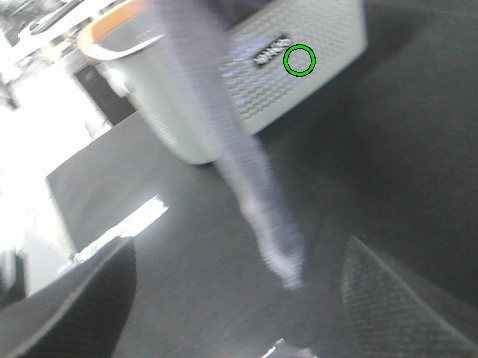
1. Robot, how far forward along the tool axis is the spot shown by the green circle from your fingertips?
The spot shown by the green circle is 386 millimetres ahead.
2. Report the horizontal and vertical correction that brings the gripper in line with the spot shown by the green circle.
Just 84 millimetres to the right and 28 millimetres up.
